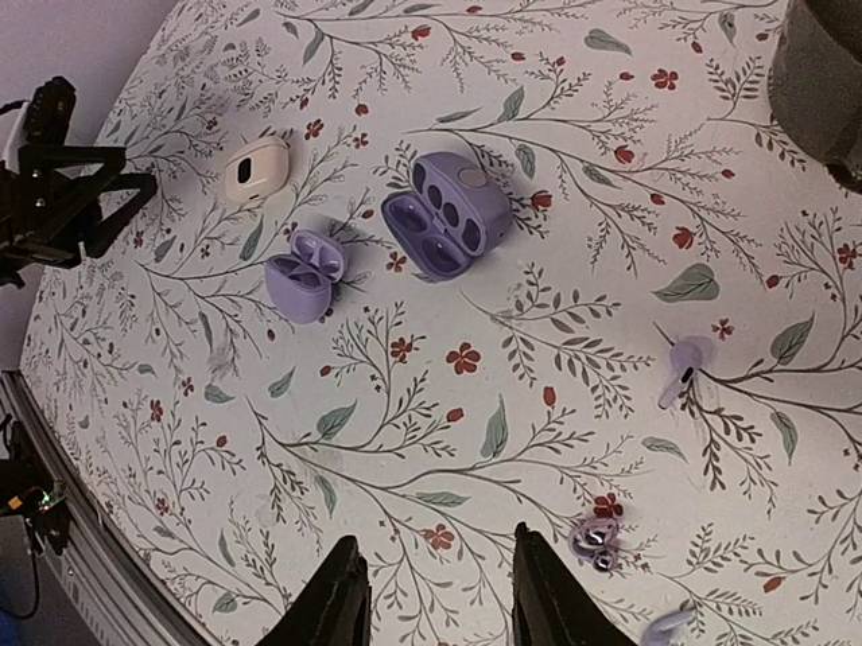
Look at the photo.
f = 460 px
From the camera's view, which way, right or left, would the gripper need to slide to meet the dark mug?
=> right
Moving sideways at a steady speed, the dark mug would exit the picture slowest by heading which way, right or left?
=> left
